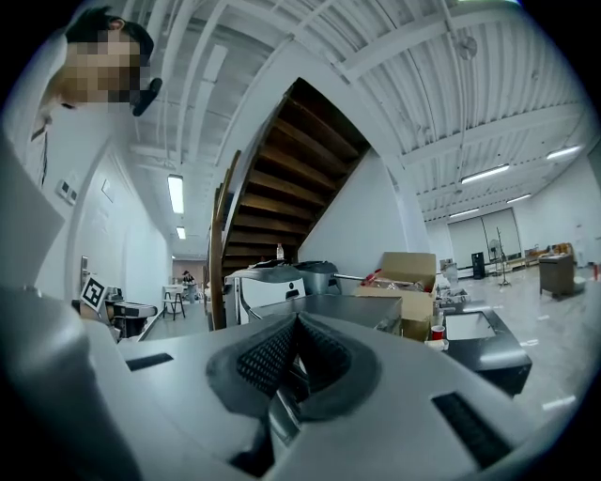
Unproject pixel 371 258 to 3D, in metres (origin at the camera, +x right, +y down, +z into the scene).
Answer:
(0.802, 0.187, 1.528)

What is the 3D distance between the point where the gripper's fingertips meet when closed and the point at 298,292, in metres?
1.045

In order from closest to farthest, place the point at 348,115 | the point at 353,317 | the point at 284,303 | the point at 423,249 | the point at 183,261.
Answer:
1. the point at 353,317
2. the point at 284,303
3. the point at 348,115
4. the point at 423,249
5. the point at 183,261

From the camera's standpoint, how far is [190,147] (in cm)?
106.7

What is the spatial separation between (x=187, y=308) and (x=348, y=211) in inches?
183.00

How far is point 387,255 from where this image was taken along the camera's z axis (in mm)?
1397

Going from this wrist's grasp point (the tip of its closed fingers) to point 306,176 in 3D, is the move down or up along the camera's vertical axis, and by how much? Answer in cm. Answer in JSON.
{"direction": "up", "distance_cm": 78.1}

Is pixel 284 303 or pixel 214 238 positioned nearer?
pixel 284 303

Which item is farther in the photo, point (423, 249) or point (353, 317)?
point (423, 249)

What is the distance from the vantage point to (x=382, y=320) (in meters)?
0.384

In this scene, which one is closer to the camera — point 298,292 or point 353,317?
point 353,317

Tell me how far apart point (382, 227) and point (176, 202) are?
112.69 inches

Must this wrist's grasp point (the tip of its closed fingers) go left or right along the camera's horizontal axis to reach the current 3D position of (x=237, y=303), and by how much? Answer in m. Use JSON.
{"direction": "left", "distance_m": 0.493}

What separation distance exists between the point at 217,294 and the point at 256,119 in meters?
1.992

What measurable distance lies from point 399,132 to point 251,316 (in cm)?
234.7

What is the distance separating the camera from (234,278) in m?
1.068

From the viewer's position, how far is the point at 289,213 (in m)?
1.751

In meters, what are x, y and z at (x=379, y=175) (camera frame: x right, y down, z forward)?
(0.930, -0.800, 1.469)

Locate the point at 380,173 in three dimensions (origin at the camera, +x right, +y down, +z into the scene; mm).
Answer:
(940, -822, 1460)

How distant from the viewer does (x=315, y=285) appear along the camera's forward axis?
144.1 centimetres

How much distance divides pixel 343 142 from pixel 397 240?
47.80 inches

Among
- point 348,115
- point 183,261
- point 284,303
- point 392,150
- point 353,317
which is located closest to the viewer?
point 353,317

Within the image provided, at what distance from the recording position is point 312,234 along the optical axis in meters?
2.164

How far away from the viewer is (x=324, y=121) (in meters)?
1.164

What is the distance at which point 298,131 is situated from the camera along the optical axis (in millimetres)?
1136

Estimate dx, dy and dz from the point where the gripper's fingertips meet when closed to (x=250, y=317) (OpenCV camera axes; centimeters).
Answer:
(-24.7, 31.8, 53.1)

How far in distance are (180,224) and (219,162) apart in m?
2.858
